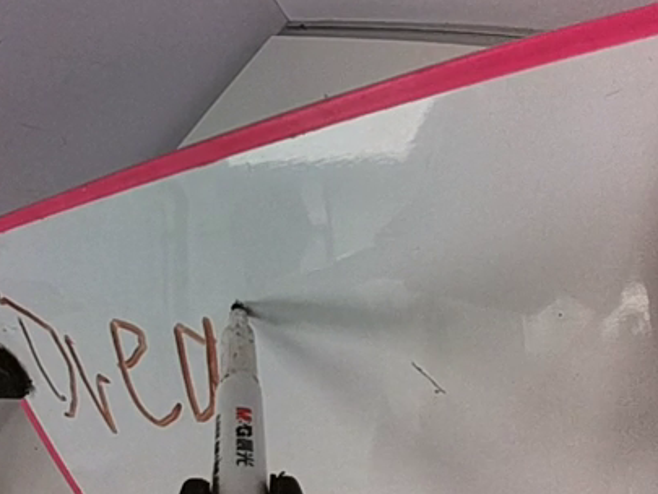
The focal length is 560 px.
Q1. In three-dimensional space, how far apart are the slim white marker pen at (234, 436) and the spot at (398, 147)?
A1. roughly 6.6 centimetres

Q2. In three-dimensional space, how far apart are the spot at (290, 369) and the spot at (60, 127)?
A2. roughly 57.1 centimetres

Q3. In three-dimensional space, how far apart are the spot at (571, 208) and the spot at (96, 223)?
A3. roughly 12.4 centimetres

